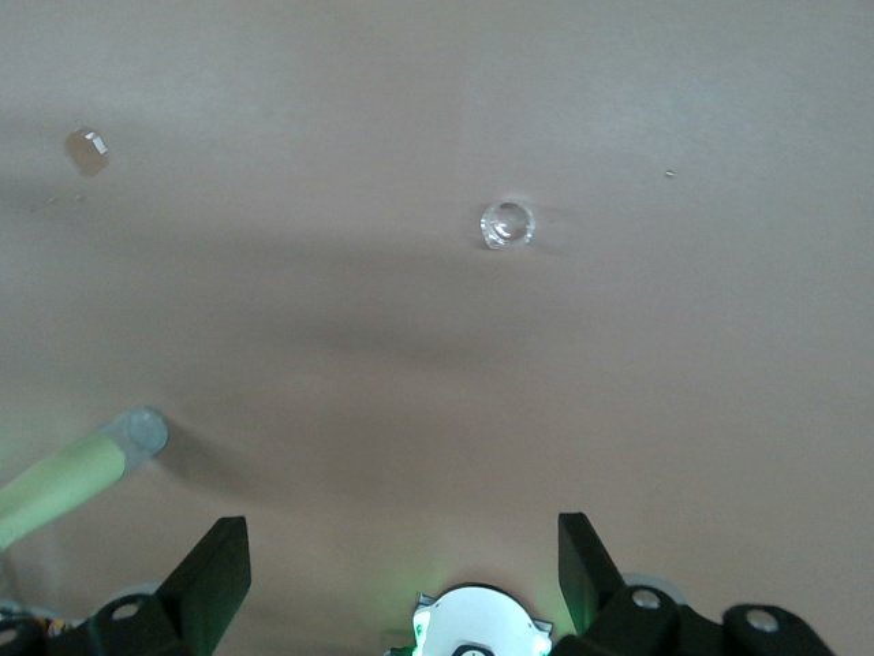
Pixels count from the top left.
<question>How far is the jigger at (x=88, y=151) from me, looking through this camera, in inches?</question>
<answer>25.6 in.</answer>
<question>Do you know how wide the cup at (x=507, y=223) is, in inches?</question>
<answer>2.4 in.</answer>
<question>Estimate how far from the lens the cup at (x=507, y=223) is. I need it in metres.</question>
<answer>0.576 m.</answer>
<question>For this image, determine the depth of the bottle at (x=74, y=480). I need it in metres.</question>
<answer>0.606 m.</answer>
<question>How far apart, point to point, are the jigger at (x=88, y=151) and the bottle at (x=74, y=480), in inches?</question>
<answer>15.7 in.</answer>
